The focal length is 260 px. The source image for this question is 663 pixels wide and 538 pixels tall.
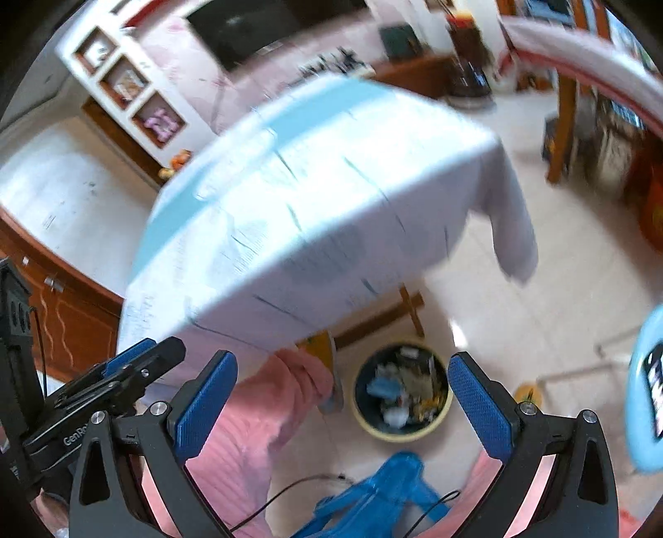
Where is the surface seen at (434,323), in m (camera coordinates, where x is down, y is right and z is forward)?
(0.135, 0.290, 0.777)

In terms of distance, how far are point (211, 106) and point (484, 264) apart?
78.71 inches

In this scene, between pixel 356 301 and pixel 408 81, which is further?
pixel 408 81

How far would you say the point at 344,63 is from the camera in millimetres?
1281

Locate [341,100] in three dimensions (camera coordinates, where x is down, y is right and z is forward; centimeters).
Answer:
(-31.6, -0.5, 36.4)

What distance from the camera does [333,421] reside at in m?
0.762

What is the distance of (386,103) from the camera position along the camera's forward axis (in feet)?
0.984

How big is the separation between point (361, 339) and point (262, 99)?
180.6cm

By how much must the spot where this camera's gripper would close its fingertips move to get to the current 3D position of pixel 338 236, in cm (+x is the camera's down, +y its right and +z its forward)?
(-7.9, -0.6, 10.7)

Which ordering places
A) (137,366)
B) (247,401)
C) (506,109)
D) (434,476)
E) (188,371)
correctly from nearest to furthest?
(137,366) → (188,371) → (247,401) → (434,476) → (506,109)

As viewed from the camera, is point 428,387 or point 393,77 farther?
point 393,77

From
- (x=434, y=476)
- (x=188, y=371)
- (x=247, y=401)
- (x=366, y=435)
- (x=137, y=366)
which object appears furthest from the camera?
(x=366, y=435)

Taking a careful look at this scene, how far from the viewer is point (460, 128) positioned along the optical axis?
21.5cm

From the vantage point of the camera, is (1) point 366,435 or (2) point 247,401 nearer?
(2) point 247,401

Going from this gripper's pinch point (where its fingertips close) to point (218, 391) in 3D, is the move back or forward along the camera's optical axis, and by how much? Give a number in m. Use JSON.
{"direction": "back", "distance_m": 0.044}

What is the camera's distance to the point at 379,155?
0.241m

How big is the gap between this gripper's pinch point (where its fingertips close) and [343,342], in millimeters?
727

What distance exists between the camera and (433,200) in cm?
23.6

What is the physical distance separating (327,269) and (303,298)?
4.6cm

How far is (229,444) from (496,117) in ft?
6.301

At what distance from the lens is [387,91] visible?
1.058ft

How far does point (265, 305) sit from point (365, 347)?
60.6cm

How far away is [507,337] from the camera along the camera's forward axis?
656mm

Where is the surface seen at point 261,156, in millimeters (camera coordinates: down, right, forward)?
(-202, -133, 361)

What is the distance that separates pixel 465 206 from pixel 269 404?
460 mm

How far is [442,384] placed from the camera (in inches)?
21.38

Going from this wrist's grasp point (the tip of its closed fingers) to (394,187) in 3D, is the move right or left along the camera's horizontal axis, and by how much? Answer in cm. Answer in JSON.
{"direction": "right", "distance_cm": 4.4}
